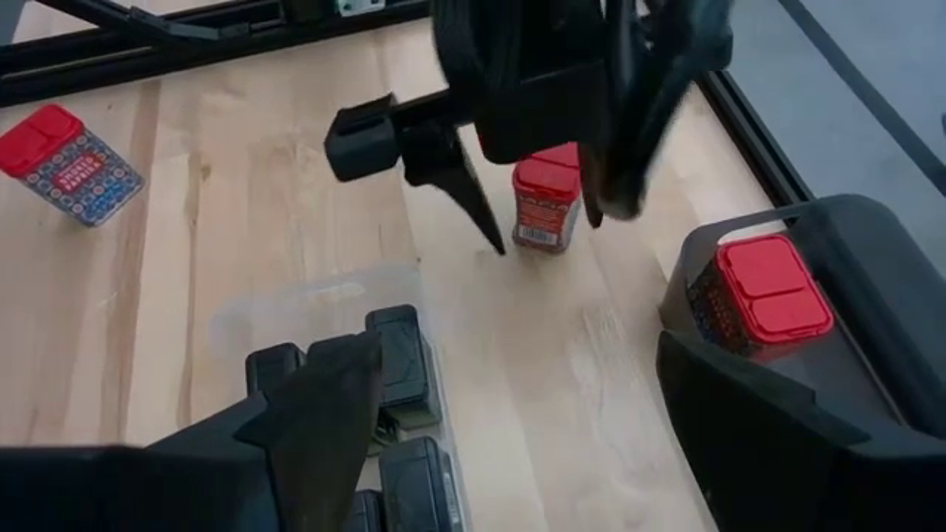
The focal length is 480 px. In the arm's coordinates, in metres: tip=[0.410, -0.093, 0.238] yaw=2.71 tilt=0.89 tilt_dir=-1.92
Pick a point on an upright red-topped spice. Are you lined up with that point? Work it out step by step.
Upright red-topped spice: pixel (550, 198)
Spot straight below the gripper: (530, 476)
Offset right in the image ~ 0.023 m
Offset up in the image ~ 0.168 m
Image right, in the arm's axes = (cos(yaw), sin(yaw)) = (cos(2.71), sin(2.71)) = (-0.908, 0.418)
Image up, in the arm's axes = (-sin(yaw), cos(yaw)) = (-0.418, -0.908)
Move = offset right * image right + offset up * image up = 0.023 * (-0.908, 0.418) + 0.168 * (-0.418, -0.908) = (-0.091, -0.143) m
Target = tip + move = (0.410, -0.093) + (-0.091, -0.143) = (0.319, -0.236) m
Distance to move = sqrt((-0.091)**2 + (-0.143)**2) = 0.169 m
Lined up (within 0.02 m)? 0.169 >= 0.02, so no
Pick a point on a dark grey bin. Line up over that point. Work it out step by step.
Dark grey bin: pixel (872, 281)
Spot straight below the gripper: (530, 476)
Offset right in the image ~ 0.232 m
Offset up in the image ~ 0.112 m
Image right, in the arm's axes = (cos(yaw), sin(yaw)) = (cos(2.71), sin(2.71)) = (-0.908, 0.418)
Image up, in the arm's axes = (-sin(yaw), cos(yaw)) = (-0.418, -0.908)
Move = offset right * image right + offset up * image up = 0.232 * (-0.908, 0.418) + 0.112 * (-0.418, -0.908) = (-0.257, -0.005) m
Target = tip + move = (0.410, -0.093) + (-0.257, -0.005) = (0.153, -0.098) m
Distance to move = sqrt((-0.257)**2 + (-0.005)**2) = 0.257 m
Already lined up (within 0.02 m)? 0.257 >= 0.02, so no
